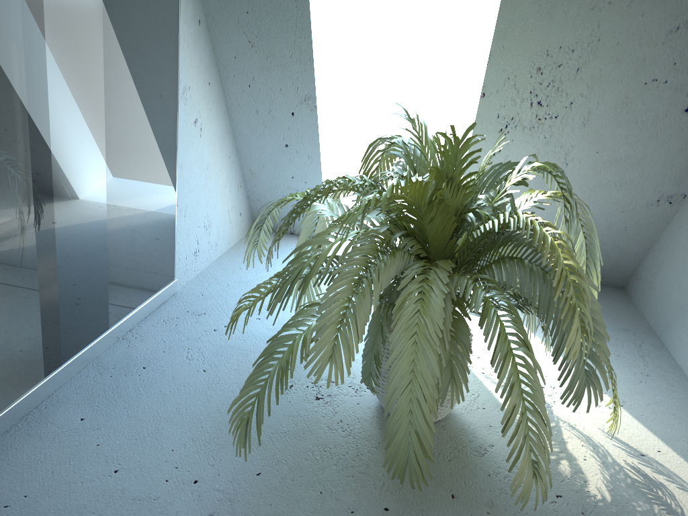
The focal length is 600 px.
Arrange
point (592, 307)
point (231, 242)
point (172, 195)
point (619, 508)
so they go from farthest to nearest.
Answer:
point (231, 242) > point (172, 195) > point (619, 508) > point (592, 307)

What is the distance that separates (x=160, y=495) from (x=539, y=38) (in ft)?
6.06

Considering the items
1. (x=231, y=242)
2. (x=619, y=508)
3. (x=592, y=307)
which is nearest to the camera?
(x=592, y=307)

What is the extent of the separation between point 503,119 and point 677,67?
0.62m

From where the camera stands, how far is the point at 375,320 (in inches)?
60.7

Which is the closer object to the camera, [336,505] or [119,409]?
[336,505]

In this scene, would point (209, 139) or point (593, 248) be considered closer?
point (593, 248)

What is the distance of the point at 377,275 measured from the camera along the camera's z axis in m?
1.39

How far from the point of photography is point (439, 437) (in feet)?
5.62

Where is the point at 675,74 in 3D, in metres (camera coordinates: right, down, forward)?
(1.15, -0.64, 2.07)

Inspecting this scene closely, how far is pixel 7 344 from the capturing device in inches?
58.4

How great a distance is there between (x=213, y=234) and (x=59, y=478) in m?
1.50

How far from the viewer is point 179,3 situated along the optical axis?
207 centimetres

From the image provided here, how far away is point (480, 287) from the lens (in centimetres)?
142

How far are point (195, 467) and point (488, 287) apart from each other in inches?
33.9

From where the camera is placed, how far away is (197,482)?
4.69ft

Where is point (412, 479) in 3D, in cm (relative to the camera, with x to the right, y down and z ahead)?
(16, 50, 136)

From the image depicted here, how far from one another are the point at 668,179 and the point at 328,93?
150 cm

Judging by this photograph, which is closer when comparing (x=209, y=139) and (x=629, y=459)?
(x=629, y=459)

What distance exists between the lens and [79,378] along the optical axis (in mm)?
1786

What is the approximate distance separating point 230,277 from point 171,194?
541 millimetres

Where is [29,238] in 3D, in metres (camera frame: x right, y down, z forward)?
(-0.79, -0.05, 1.50)

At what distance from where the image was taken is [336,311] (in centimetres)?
133
